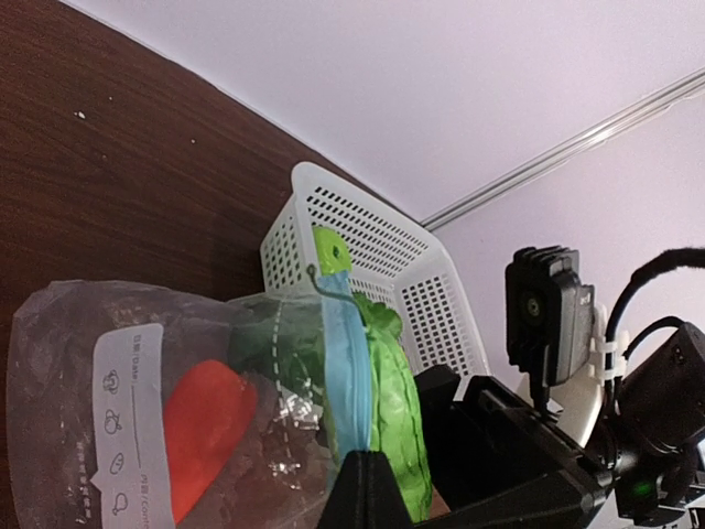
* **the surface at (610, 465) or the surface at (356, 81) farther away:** the surface at (356, 81)
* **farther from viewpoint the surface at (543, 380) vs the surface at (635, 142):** the surface at (635, 142)
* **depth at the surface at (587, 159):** 0.750 m
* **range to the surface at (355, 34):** 0.466 m
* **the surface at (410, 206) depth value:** 0.876 m
